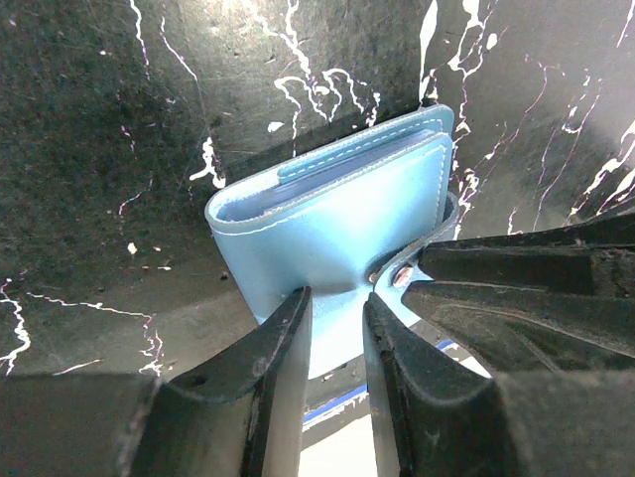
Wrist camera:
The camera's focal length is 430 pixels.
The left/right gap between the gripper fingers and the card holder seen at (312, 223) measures 0.2 in to the left.
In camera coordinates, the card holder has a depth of 4.7 in.
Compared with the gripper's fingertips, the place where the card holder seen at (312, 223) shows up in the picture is higher.
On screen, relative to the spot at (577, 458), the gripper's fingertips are higher.
